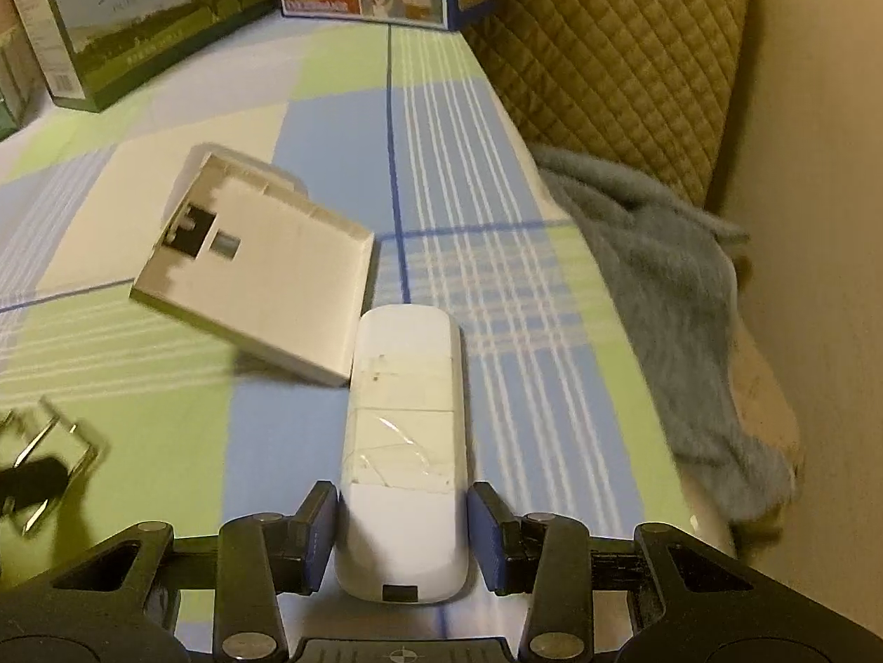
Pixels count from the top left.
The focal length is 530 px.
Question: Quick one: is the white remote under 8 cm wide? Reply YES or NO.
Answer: YES

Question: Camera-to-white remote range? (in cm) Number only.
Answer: 13.5

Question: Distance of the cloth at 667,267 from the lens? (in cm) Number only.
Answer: 53.1

